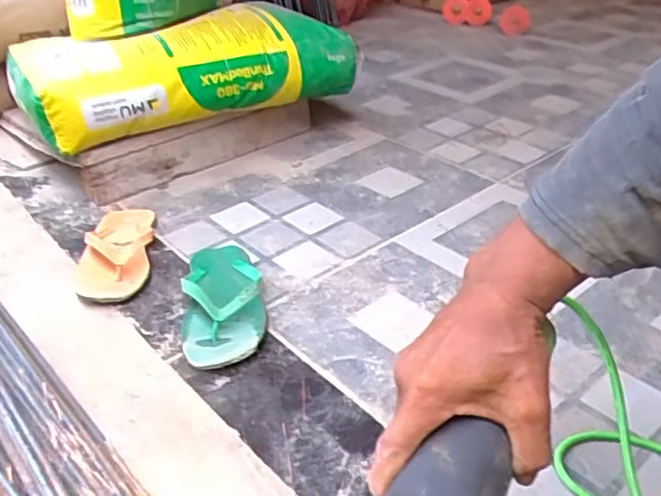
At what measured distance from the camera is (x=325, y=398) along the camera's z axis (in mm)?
656

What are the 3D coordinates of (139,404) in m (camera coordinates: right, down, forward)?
(-0.203, 0.166, 0.662)

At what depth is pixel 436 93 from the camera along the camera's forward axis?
1.335m

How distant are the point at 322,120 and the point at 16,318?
0.658 m

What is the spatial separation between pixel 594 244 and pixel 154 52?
75.1cm

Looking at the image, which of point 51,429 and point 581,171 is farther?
point 51,429

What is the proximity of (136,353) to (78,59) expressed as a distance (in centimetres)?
46.8

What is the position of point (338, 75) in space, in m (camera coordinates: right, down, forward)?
(0.014, -0.294, 1.072)

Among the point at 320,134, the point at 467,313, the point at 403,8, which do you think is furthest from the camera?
the point at 403,8

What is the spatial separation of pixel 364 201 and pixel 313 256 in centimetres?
16.5

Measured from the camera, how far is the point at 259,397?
656 millimetres

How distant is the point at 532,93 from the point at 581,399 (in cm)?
86.7

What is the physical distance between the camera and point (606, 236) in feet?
1.193

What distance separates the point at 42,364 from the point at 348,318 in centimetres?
35.5

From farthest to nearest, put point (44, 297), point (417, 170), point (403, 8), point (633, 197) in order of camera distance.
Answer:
1. point (403, 8)
2. point (417, 170)
3. point (44, 297)
4. point (633, 197)

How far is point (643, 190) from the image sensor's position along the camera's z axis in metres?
0.351

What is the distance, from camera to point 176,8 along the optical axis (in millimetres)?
994

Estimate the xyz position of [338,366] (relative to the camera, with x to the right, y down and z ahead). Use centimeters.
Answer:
(0.9, 13.0, 69.6)

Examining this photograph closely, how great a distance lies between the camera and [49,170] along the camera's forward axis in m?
1.028

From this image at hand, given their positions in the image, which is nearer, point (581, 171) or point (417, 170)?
point (581, 171)

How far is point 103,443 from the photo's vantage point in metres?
0.605

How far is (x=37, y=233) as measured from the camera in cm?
89.9
